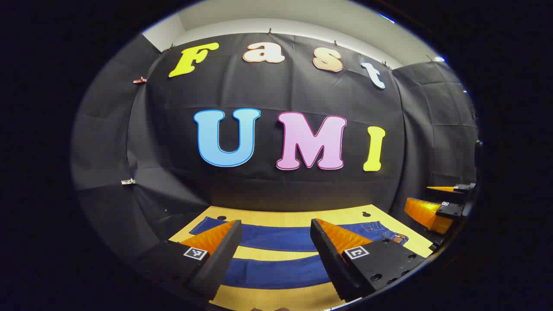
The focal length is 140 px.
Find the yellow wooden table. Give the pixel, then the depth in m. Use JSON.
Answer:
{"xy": [281, 218], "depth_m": 0.724}

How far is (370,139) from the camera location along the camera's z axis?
755mm

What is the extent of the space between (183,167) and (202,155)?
0.595ft

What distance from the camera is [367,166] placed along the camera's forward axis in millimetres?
765

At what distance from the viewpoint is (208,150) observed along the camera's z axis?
2.318 feet

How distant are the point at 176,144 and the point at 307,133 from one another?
0.79 m

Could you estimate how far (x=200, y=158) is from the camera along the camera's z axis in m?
0.72

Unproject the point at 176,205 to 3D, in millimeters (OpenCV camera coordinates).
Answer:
(-686, 376, 717)

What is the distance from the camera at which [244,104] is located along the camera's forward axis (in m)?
0.69

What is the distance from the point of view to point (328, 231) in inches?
4.27

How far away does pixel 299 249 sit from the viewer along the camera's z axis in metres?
0.43

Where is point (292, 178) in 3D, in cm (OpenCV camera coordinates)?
(9.1, 13.1, 76.7)

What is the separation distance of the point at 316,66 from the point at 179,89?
36.23 inches

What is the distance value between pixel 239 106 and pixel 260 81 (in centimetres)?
21.0

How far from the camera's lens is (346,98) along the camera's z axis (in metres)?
0.72
